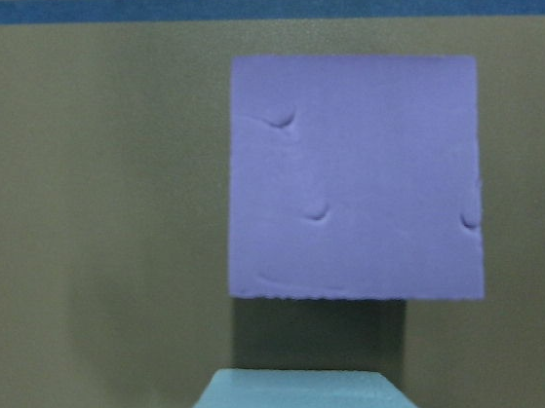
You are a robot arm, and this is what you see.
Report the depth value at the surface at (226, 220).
16.9 centimeters.
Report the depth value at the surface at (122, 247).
16.8 centimeters.
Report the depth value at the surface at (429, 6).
17.4 centimeters.
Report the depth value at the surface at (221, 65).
17.3 centimeters.
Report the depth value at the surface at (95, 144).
17.1 centimeters.
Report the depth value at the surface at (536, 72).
17.2 centimeters.
